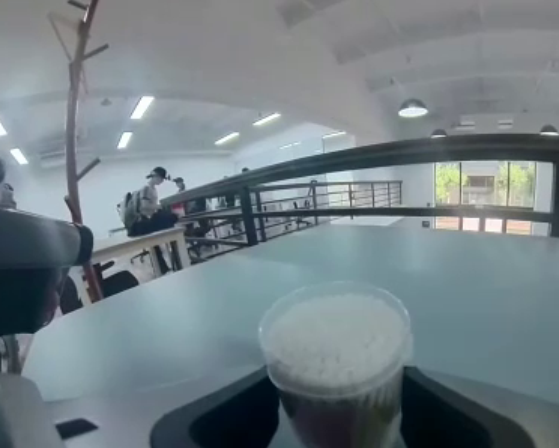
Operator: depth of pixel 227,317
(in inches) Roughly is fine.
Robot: roughly 11 inches
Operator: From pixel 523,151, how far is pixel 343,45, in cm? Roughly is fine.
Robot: roughly 490 centimeters
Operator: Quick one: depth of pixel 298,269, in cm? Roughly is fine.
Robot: roughly 41 centimeters
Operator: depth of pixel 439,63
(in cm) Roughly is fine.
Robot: roughly 357 centimeters
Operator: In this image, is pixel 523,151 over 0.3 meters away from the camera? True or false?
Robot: true
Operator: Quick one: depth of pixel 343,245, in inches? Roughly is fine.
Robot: roughly 21 inches
